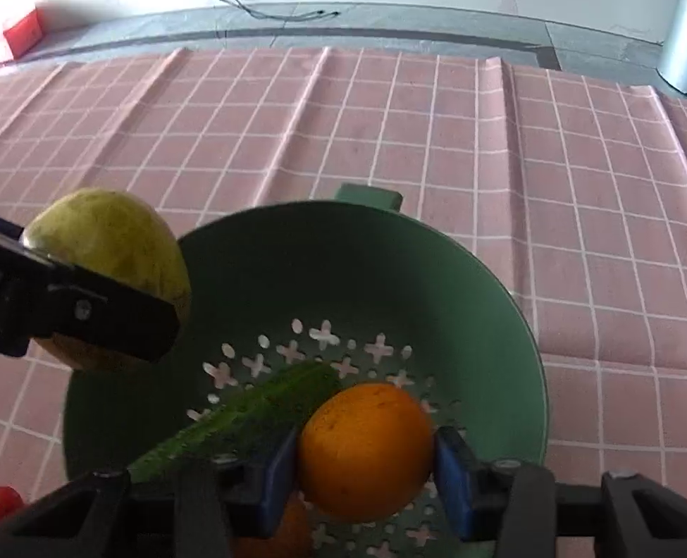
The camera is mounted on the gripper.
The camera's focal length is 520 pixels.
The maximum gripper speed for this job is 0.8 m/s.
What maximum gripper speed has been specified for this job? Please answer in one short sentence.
The specified maximum gripper speed is 0.8 m/s.
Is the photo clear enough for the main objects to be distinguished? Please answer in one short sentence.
Yes, the main objects are clear enough to be distinguished.
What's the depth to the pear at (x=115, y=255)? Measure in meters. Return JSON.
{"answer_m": 0.145}
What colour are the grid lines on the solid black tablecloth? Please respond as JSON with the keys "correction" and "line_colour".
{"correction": "The tablecloth is pink, not solid black.", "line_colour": "white"}
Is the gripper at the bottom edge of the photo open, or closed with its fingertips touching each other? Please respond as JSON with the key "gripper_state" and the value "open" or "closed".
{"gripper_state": "open"}
